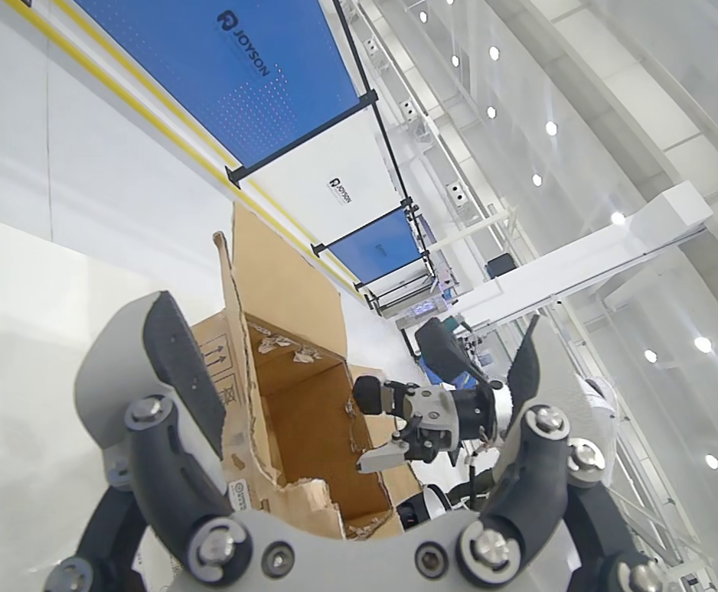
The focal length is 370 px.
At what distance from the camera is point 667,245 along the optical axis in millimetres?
4825

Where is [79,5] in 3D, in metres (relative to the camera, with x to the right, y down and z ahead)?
(-1.191, -1.238, 1.462)

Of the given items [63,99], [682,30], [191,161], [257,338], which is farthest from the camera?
[682,30]

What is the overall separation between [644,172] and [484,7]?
3.846 m

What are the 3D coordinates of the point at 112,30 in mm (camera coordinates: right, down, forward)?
(-1124, -1209, 1594)

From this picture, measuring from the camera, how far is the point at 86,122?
1416 mm

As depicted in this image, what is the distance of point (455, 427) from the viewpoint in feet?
1.249

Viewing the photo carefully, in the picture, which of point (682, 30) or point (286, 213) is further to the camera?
point (682, 30)

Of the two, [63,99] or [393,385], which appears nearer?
[393,385]

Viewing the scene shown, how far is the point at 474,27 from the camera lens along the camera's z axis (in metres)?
6.491

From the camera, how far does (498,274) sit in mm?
6241

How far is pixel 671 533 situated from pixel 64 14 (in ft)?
30.750

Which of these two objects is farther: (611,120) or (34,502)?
(611,120)

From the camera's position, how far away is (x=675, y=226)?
456.5 centimetres

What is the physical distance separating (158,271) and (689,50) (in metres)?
6.726

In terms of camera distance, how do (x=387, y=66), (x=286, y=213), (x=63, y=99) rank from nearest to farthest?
(x=63, y=99), (x=286, y=213), (x=387, y=66)

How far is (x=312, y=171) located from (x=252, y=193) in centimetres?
50.4

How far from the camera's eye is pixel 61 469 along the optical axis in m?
0.287

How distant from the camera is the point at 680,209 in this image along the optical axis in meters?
4.463

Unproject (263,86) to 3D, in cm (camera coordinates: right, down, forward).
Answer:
(-55.1, -121.0, 209.8)

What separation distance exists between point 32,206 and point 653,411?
332.82 inches

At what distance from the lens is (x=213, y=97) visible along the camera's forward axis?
2.054 metres

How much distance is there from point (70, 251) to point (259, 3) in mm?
1894
